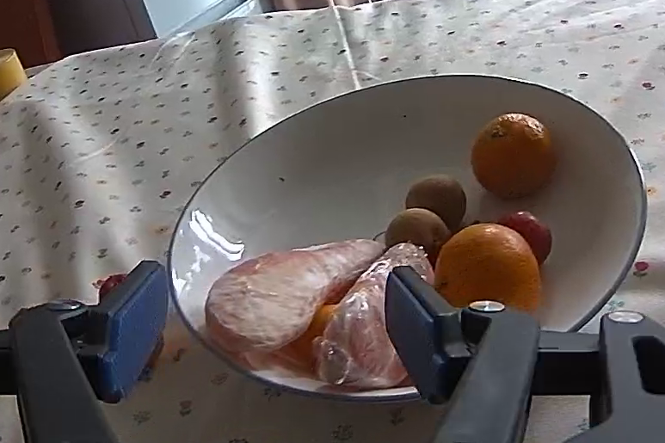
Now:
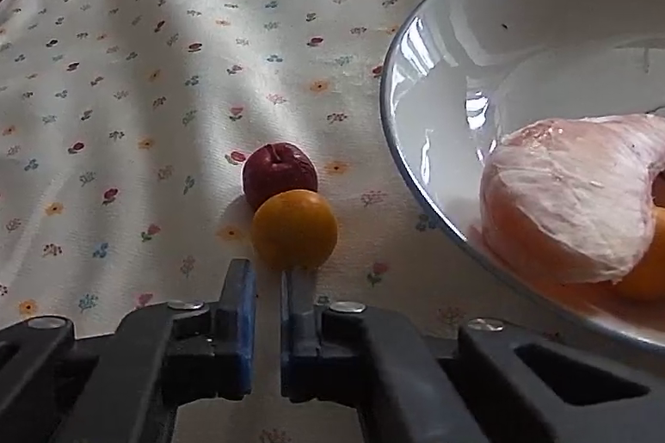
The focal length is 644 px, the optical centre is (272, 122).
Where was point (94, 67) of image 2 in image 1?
[12, 218]
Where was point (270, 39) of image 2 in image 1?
[134, 194]
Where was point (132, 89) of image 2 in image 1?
[38, 235]
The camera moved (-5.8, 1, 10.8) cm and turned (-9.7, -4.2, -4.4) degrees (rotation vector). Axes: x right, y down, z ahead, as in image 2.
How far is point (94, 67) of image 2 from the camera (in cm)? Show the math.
In image 1: (12, 218)
Lens distortion: too large to triangulate
Estimated depth ≈ 33.4 cm
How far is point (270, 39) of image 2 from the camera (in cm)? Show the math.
In image 1: (134, 194)
Lens distortion: small
With the camera's turn undone = (134, 194) rotated by (9.7, 4.2, 4.4) degrees = (182, 76)
Parallax in x = 182 − 270 = -88 px
Pixels from centre = 182 − 272 = -90 px
Depth = (focal length × move right − pixels from centre × move ahead) ÷ parallax = (644 × (-5.8) − (-90) × 10.8) ÷ (-88) = (-3735.2 − (-972)) ÷ (-88) = -2763.2 ÷ (-88) = 31.4 cm
